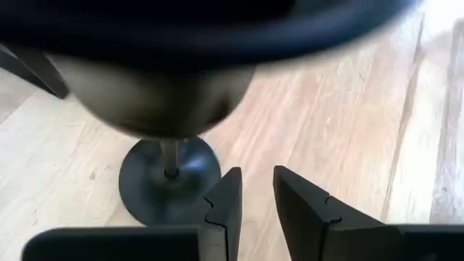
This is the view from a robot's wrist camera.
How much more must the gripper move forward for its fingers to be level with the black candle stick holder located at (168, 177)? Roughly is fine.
About 3 centimetres along the axis.
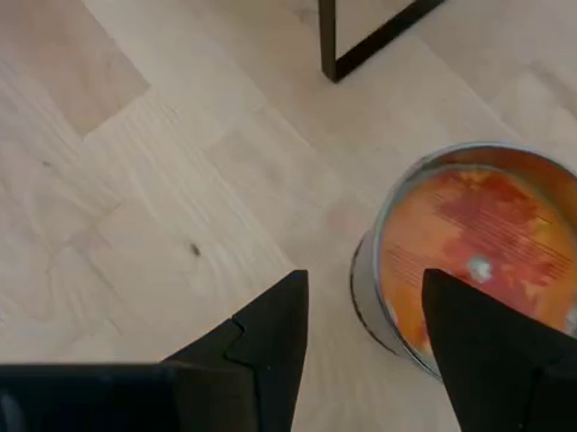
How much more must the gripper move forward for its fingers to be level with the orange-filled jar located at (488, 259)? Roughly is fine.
About 3 centimetres along the axis.
